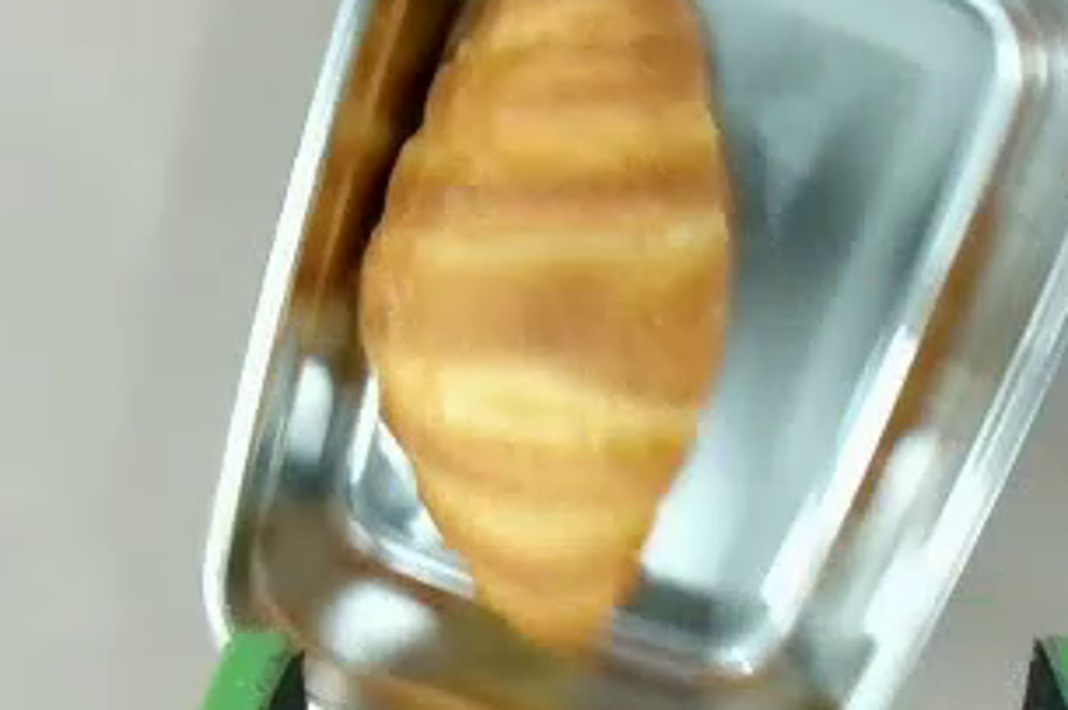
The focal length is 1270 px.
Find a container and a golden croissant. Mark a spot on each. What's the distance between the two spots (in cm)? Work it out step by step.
Container: at (929, 57), depth: about 23.9 cm
Golden croissant: at (548, 253), depth: about 21.4 cm
Difference across the image: about 8.1 cm
Depth difference = 23.9 - 21.4 = 2.5 cm
Distance = sqrt(difference across the image^2 + depth difference^2) = sqrt(8.1^2 + 2.5^2) = 8.5 cm
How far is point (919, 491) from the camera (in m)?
0.226
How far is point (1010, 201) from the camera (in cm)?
22.7
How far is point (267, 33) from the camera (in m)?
0.252
